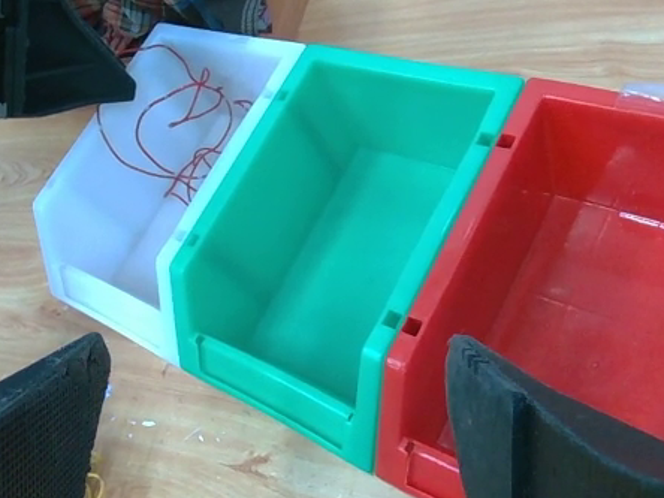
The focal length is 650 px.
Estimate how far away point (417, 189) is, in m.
0.368
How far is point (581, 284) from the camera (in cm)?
30.4
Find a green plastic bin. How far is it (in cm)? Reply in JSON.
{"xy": [298, 268], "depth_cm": 37.5}
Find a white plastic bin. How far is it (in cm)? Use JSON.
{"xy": [153, 148], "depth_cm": 42.2}
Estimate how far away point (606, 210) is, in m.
0.313
